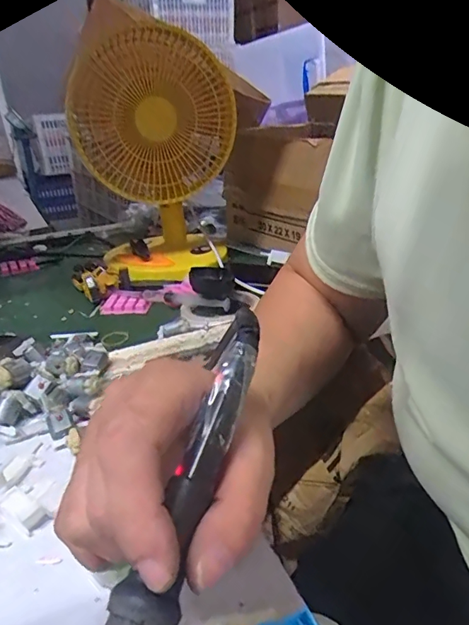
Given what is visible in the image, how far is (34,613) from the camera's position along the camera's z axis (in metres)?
0.260

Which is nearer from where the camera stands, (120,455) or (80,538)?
(120,455)

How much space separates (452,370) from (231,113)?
54.5cm

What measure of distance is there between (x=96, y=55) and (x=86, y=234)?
0.392m

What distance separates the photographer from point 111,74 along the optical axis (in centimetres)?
59.6

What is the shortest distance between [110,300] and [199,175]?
0.707ft

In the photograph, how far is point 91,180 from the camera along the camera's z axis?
173.8 centimetres

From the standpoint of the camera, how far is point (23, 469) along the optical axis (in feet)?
1.169

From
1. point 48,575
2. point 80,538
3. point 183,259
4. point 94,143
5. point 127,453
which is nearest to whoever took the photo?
point 127,453

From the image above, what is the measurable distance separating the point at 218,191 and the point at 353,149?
26.43 inches

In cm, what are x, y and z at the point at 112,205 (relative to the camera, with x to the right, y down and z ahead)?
(-45.1, -39.8, 176.2)

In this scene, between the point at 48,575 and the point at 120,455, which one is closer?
the point at 120,455

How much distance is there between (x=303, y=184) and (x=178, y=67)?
0.726 feet

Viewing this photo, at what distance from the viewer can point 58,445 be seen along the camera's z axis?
379 millimetres

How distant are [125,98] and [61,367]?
14.29 inches

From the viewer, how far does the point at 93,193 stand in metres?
1.743

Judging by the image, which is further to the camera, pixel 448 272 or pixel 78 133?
pixel 78 133

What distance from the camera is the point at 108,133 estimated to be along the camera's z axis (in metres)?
0.618

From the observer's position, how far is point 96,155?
0.601 m

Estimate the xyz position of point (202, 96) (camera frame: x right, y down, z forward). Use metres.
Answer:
(-0.042, -0.288, 0.634)

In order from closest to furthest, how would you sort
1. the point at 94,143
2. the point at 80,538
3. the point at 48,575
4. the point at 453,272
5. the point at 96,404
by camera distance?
the point at 80,538 → the point at 453,272 → the point at 48,575 → the point at 96,404 → the point at 94,143

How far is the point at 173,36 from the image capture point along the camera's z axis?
23.53 inches

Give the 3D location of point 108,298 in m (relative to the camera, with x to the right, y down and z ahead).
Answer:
(-0.163, -0.018, 0.615)
